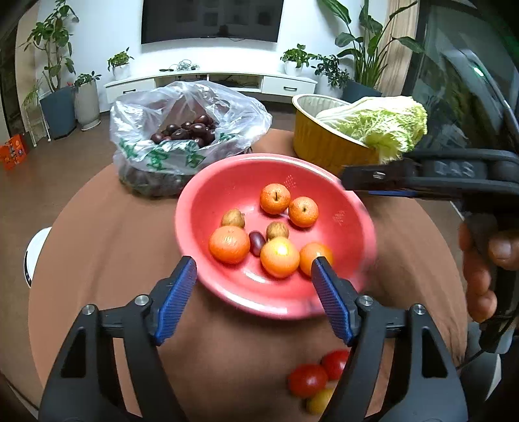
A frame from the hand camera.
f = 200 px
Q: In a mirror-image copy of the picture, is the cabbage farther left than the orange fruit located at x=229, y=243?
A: yes
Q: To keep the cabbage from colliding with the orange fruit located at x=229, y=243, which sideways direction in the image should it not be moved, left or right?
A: left
